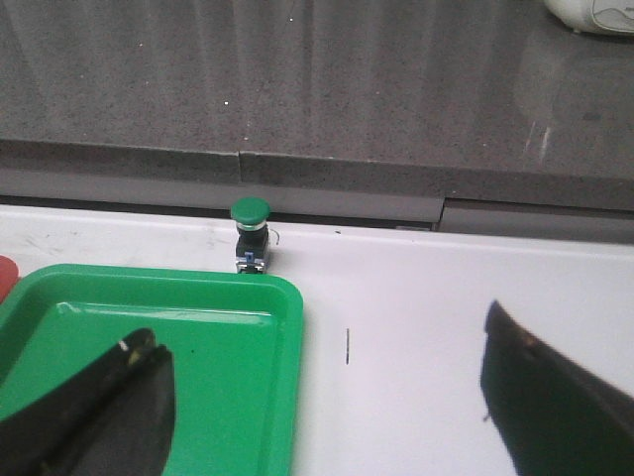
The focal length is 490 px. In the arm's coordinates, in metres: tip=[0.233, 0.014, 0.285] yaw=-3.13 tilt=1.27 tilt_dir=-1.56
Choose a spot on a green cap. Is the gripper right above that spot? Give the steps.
Green cap: at (252, 210)
Spot straight below the gripper: below the image
Gap right in the image ≈ -0.066 m
Gap up in the image ≈ 0.308 m
Image right, in the arm's axes = (cos(yaw), sin(yaw)) = (cos(-3.13), sin(-3.13)) = (-1.000, -0.012)
Image up, in the arm's axes = (-sin(yaw), cos(yaw)) = (0.012, -1.000)
Move = gap right × image right + gap up × image up = -0.066 × (-1.000, -0.012) + 0.308 × (0.012, -1.000) = (0.070, -0.307) m
New position = tip + move = (0.233, 0.014) + (0.070, -0.307) = (0.303, -0.293) m
Length of the move = √(0.070² + (-0.307)²) = 0.315 m
Lined up (within 0.02 m)? 0.315 ≥ 0.02, so no
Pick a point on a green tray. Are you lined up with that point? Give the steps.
Green tray: at (230, 327)
Spot straight below the gripper: below the image
Gap right in the image ≈ -0.084 m
Gap up in the image ≈ 0.227 m
Image right, in the arm's axes = (cos(yaw), sin(yaw)) = (cos(-3.13), sin(-3.13)) = (-1.000, -0.012)
Image up, in the arm's axes = (-sin(yaw), cos(yaw)) = (0.012, -1.000)
Move = gap right × image right + gap up × image up = -0.084 × (-1.000, -0.012) + 0.227 × (0.012, -1.000) = (0.087, -0.226) m
New position = tip + move = (0.233, 0.014) + (0.087, -0.226) = (0.320, -0.212) m
Length of the move = √(0.087² + (-0.226)²) = 0.242 m
Lined up (within 0.02 m)? 0.242 ≥ 0.02, so no
